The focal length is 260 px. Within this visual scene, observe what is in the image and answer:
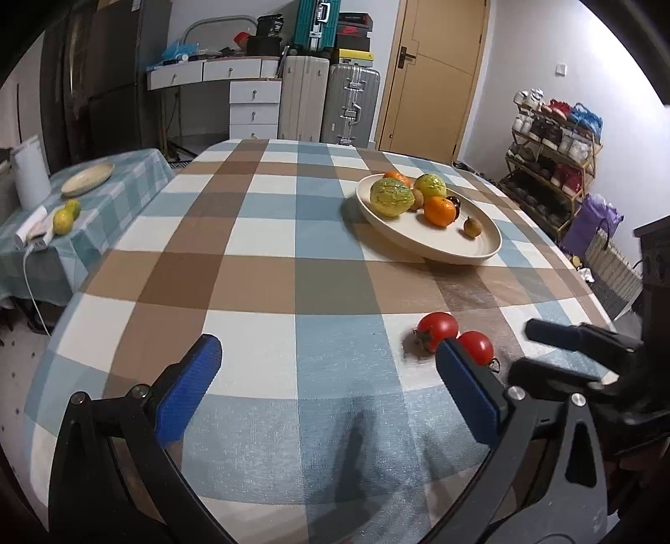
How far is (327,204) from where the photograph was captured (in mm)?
317

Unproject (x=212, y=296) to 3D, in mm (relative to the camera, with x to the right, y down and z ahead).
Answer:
(-91, 26, 185)

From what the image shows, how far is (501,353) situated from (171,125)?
7.876ft

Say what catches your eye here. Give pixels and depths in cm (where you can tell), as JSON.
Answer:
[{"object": "loaded shoe rack", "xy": [549, 163]}, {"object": "checked cloth", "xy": [260, 268], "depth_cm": 21.7}, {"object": "wooden door", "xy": [436, 71], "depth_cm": 173.6}]

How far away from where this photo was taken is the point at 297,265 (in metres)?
0.226

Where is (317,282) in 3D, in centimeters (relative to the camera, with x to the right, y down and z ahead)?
(-0.9, 1.6, 21.3)

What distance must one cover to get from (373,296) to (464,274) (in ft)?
0.385

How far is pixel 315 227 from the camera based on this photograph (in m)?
0.275

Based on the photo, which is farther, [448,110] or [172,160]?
[448,110]

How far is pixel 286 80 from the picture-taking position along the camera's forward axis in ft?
4.420

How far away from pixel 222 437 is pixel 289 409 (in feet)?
0.142

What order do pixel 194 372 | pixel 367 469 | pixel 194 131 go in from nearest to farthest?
pixel 194 372 → pixel 367 469 → pixel 194 131

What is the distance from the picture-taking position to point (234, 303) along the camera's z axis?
183 millimetres

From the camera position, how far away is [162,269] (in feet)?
0.639

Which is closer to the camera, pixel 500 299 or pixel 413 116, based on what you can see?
pixel 500 299

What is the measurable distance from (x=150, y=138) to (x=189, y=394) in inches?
83.10

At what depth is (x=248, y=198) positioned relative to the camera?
0.306 metres

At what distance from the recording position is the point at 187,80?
1.168 m
